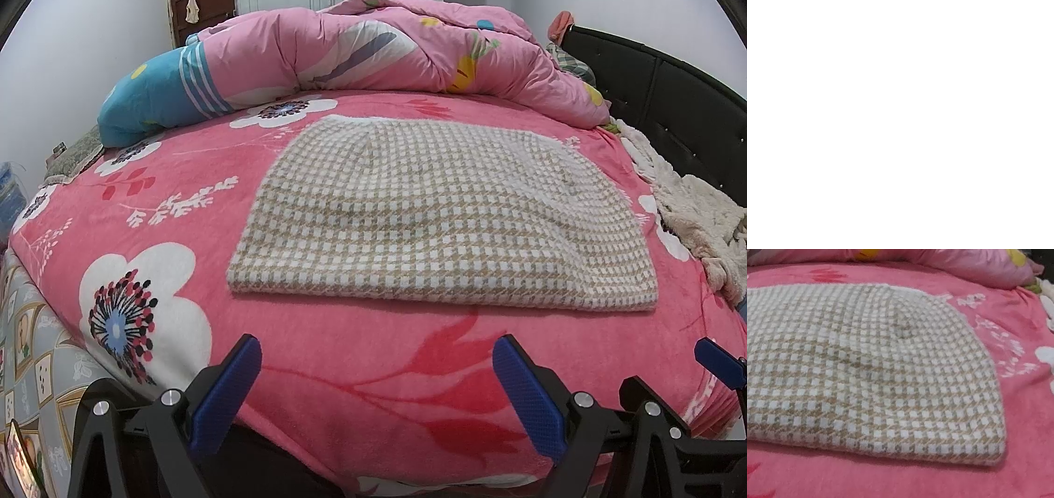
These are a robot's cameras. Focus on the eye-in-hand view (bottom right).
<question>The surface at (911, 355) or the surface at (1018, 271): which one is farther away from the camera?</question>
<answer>the surface at (1018, 271)</answer>
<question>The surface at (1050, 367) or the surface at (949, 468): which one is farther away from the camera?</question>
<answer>the surface at (1050, 367)</answer>
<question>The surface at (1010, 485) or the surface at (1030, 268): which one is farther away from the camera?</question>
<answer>the surface at (1030, 268)</answer>
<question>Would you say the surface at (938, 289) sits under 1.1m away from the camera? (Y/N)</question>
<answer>Y</answer>
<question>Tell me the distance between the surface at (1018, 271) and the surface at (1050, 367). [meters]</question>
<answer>approx. 0.532m</answer>
